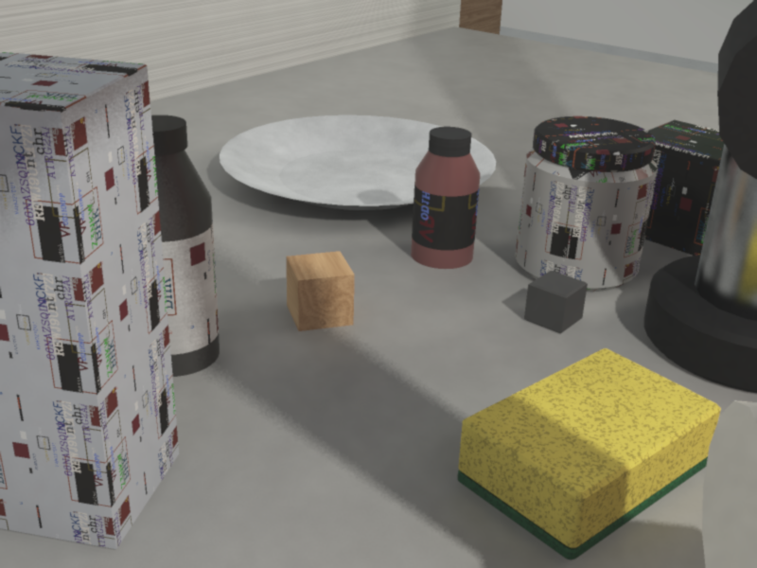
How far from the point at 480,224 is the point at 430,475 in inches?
12.89

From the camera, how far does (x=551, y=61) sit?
127.8cm

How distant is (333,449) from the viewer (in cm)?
47.0

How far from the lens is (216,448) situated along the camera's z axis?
467mm

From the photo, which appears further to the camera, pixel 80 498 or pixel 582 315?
pixel 582 315

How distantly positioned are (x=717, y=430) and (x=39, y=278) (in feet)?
0.828

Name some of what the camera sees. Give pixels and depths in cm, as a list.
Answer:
- box (80, 300): 34.4 cm
- sponge (586, 449): 41.5 cm

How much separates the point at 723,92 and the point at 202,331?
312 millimetres

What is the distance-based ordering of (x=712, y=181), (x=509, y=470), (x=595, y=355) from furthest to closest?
(x=712, y=181) → (x=595, y=355) → (x=509, y=470)

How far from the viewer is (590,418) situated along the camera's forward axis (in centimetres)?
43.7

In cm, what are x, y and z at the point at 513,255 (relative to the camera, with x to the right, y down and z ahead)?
(10.2, -2.2, 69.1)

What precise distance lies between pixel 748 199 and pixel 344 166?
415mm

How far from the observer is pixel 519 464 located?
410mm

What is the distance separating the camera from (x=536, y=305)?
588 mm

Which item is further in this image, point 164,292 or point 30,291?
point 164,292

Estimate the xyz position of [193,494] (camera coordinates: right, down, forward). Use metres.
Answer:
(-0.088, 0.101, 0.435)

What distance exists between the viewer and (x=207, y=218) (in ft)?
1.645

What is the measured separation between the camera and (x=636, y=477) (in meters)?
0.414
